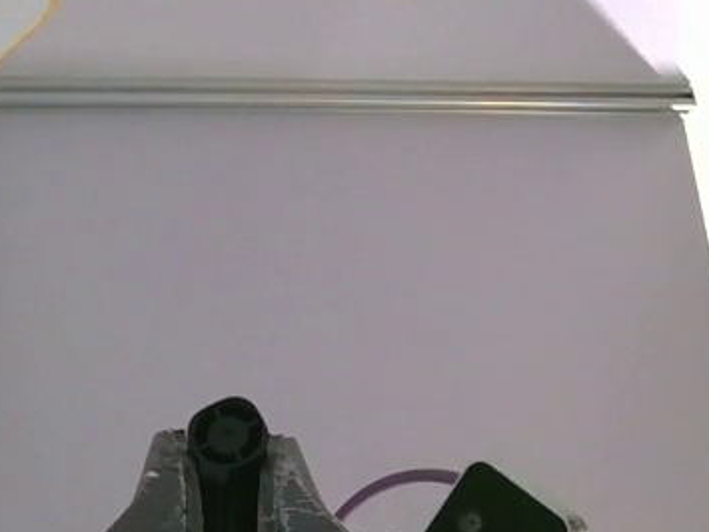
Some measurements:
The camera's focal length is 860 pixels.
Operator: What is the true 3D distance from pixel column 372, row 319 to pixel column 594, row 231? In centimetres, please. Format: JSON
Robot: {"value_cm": 30.8}
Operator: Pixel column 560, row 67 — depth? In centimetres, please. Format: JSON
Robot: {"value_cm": 112.9}
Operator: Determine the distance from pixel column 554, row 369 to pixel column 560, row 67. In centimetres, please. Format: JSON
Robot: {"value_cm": 37.9}
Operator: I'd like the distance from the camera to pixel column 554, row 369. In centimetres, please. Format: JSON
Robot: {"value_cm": 102.6}
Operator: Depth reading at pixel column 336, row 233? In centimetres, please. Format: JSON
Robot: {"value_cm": 102.8}
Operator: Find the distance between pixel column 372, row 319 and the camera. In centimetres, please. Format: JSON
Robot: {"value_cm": 99.9}
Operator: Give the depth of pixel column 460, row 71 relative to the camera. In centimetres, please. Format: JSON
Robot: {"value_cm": 110.1}
